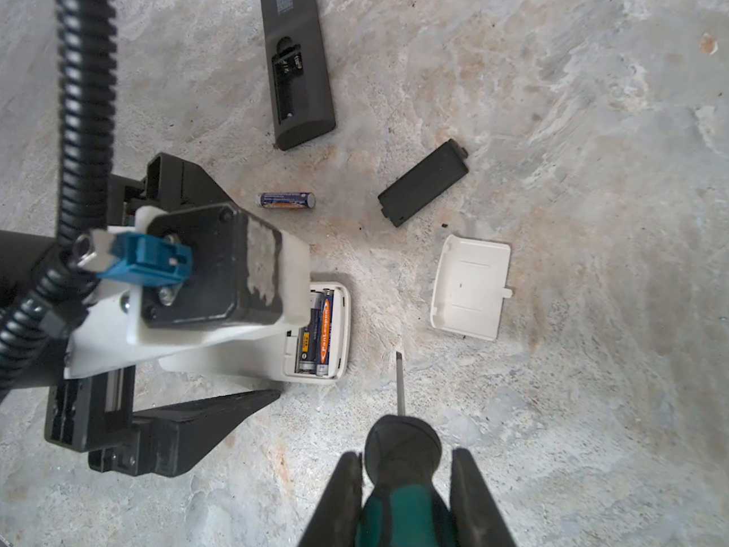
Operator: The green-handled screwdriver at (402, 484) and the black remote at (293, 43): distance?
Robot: 11.0 inches
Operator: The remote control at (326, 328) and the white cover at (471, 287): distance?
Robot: 3.4 inches
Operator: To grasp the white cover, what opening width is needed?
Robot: 1.7 inches
